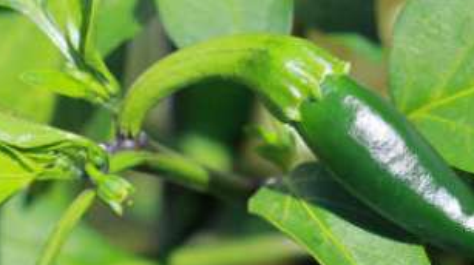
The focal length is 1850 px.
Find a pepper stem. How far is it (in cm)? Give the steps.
Position in the image: (241, 65)
Edges: (127, 93), (343, 62)
Span in the image = sqrt((343 - 127)^2 + (93 - 62)^2) = 218 px
Physical span ≈ 3.1 cm
Depth = focal length * physical span / span in the image = 1850 * 3.1 / 218 = 26.3 cm
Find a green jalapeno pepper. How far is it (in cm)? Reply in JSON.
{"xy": [341, 136], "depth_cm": 26.3}
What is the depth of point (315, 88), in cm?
26.2
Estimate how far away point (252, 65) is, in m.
0.262
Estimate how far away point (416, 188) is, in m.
0.261
